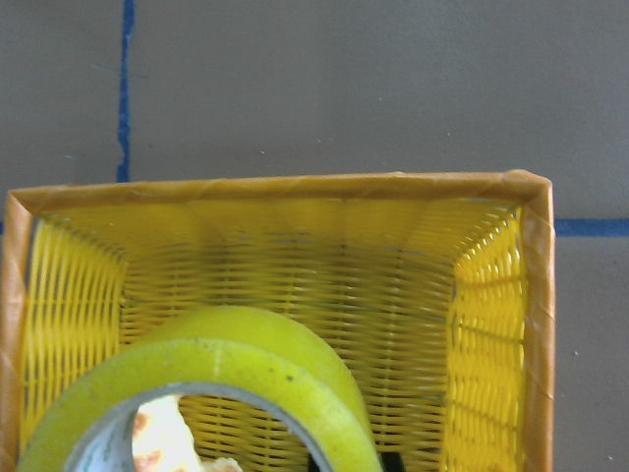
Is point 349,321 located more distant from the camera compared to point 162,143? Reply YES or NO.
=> NO
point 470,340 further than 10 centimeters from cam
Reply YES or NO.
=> YES
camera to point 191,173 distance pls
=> 30.9 centimeters
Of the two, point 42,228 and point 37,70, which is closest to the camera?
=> point 42,228
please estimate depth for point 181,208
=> 24.5 centimeters
